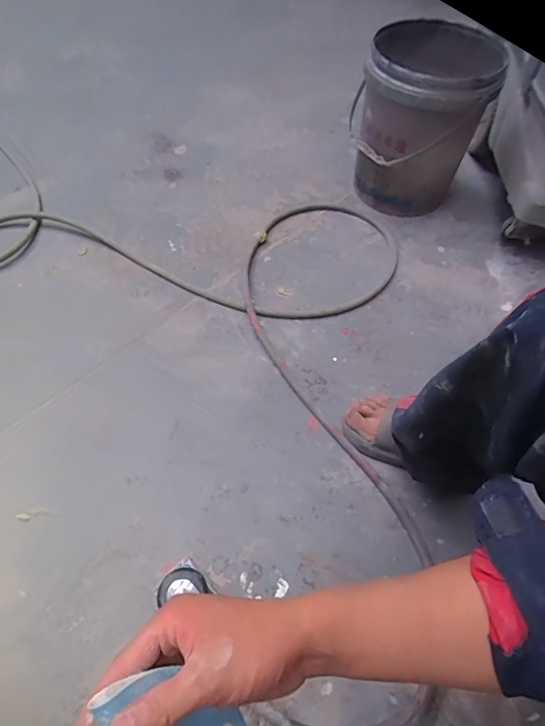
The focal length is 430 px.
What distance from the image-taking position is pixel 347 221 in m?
1.153

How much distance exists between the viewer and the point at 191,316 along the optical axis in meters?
0.935

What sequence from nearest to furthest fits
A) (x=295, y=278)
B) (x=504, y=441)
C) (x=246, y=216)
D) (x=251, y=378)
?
(x=504, y=441), (x=251, y=378), (x=295, y=278), (x=246, y=216)

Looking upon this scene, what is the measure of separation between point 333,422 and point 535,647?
1.680 feet

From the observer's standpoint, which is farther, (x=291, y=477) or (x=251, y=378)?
(x=251, y=378)

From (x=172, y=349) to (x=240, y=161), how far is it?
669 mm

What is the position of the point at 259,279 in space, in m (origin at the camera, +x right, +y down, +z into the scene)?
(-0.029, -0.195, 1.002)

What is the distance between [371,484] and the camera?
0.753m

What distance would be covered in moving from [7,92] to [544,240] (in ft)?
5.624

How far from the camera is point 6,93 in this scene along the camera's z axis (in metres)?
1.437

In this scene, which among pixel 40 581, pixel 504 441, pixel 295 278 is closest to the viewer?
pixel 504 441

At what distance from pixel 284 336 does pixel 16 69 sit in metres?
1.459

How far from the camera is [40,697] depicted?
583mm

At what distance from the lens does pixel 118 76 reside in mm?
1448

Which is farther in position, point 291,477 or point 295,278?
point 295,278

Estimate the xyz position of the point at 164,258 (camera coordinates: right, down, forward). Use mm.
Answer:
(-256, -248, 1020)

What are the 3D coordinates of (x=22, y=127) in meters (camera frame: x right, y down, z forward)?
(-0.799, -0.754, 1.378)

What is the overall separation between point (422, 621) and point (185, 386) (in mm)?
622

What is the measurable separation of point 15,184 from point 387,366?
1.085 metres

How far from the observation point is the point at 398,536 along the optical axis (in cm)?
70.6

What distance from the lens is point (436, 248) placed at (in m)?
1.114

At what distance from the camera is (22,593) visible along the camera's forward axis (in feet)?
2.124

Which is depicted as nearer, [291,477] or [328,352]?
[291,477]
